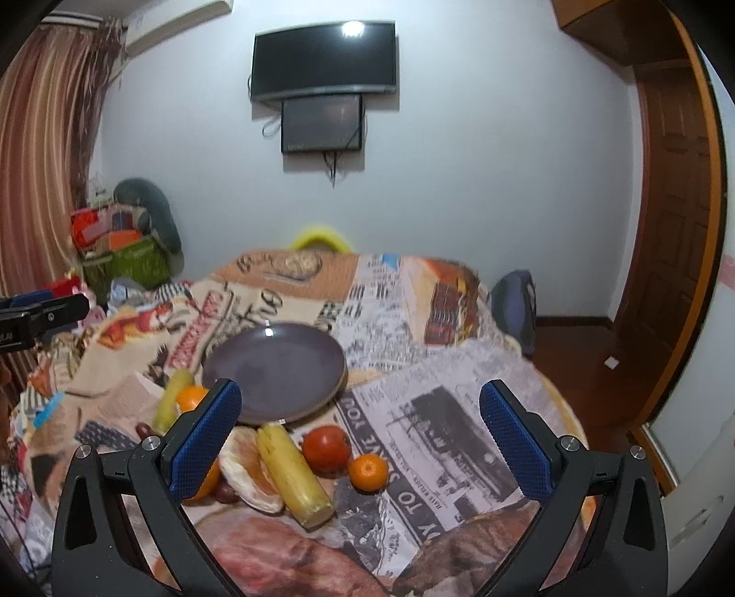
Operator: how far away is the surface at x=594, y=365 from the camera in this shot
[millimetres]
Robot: 1218
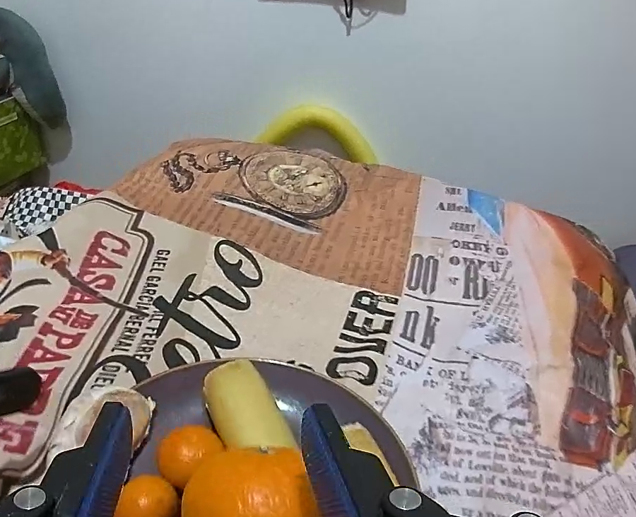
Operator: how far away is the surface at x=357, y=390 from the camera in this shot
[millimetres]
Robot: 299
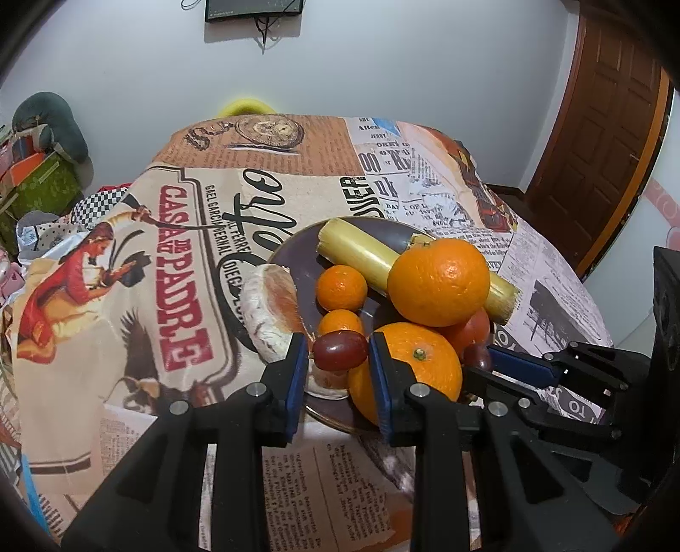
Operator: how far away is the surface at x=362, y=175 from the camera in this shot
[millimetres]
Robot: 386
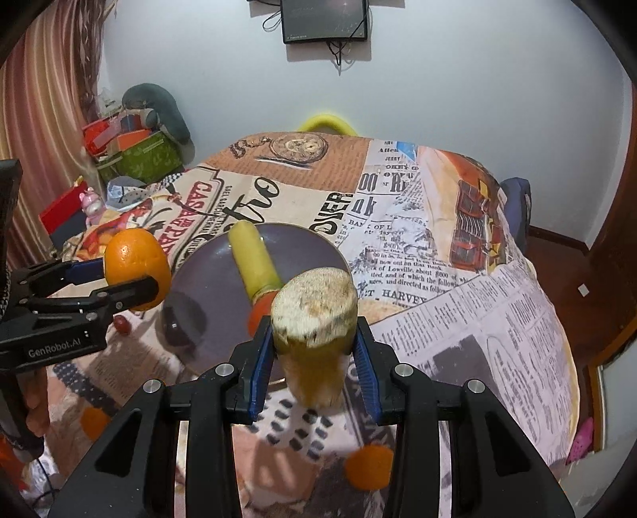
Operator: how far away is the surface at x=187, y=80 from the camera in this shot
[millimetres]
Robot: 1034
